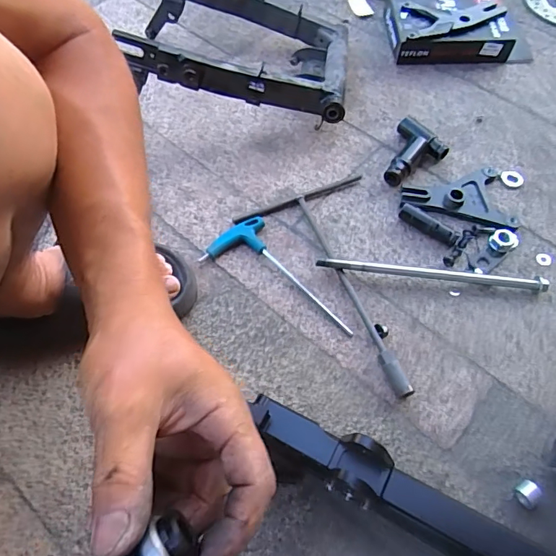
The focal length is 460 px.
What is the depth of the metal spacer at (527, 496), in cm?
42.9
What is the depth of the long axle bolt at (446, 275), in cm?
53.9
